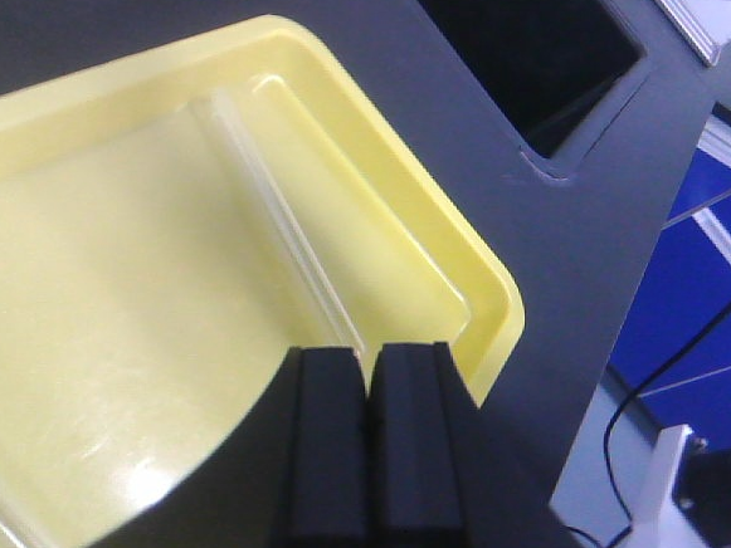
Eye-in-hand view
The scene depth at the point at (237, 519) is 2.8in.
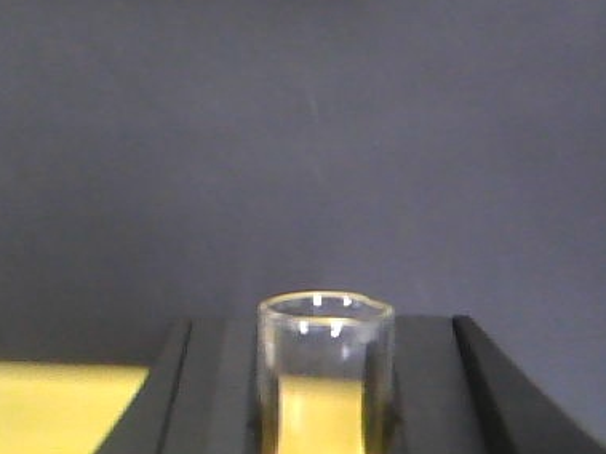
The scene depth at the point at (462, 194) is 9.1in.
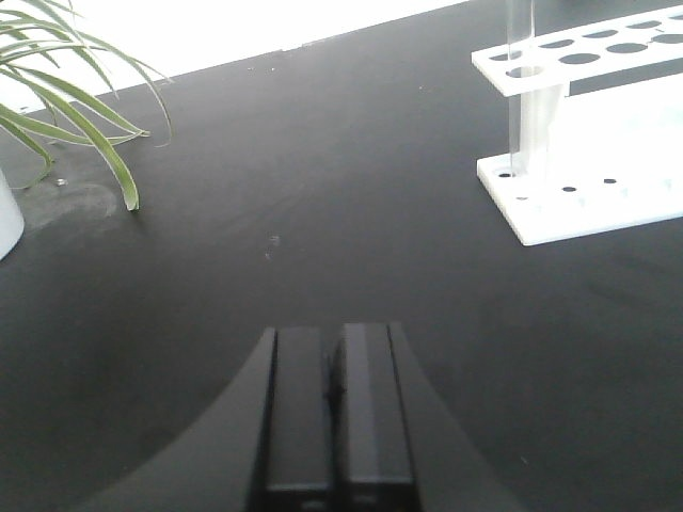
The scene depth at the point at (31, 444) is 11.6in.
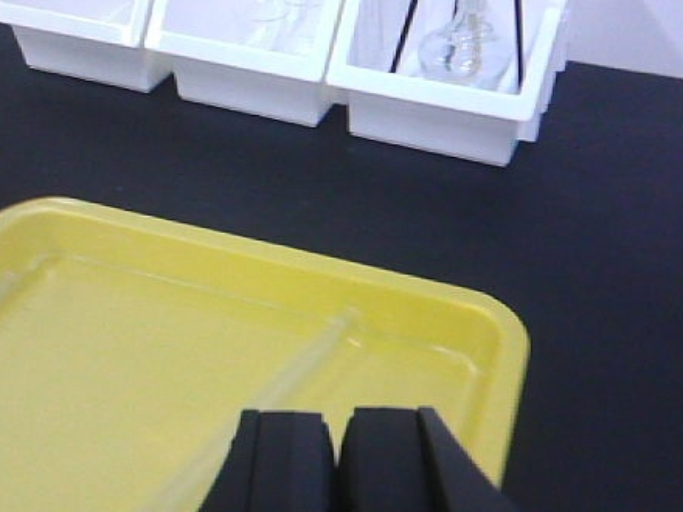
The scene depth at the point at (332, 331) is 17.4in.
